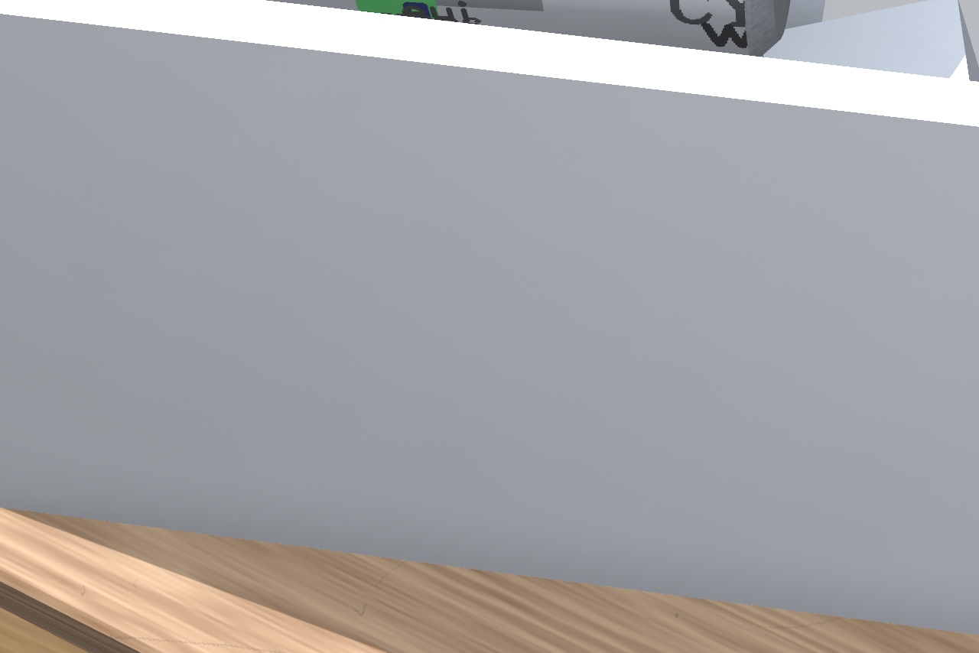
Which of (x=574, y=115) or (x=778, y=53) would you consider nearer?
(x=574, y=115)

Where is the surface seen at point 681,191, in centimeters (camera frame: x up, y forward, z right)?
(2.2, 39.5, 3.1)

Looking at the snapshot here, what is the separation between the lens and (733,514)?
516mm

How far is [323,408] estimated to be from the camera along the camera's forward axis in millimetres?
496

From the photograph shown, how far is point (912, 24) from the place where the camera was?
0.496 meters

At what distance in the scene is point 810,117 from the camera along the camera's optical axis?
36.9 centimetres

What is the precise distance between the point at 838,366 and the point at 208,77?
0.434 ft

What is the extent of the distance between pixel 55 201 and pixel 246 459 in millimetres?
112

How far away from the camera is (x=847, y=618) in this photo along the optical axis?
1.844 ft

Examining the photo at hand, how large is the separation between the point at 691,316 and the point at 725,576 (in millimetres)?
129

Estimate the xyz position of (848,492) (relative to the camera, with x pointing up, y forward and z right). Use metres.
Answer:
(-0.034, 0.497, 0.073)

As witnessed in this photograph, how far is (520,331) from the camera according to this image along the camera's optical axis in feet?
1.478

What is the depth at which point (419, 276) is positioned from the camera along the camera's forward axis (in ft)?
1.431

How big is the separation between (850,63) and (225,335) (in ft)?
0.456

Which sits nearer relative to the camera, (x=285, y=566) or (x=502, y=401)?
(x=502, y=401)

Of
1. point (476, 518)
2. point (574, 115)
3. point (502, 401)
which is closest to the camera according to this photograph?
point (574, 115)

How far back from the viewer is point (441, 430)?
0.497 meters

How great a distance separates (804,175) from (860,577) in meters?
0.175

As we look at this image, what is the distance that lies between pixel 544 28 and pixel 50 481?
0.539 feet

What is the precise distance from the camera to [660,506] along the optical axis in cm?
51.8

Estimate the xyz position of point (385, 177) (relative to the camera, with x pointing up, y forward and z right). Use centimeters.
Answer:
(2.5, 40.5, -1.7)

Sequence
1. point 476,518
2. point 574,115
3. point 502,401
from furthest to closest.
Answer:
point 476,518
point 502,401
point 574,115

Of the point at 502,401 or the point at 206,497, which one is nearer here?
the point at 502,401
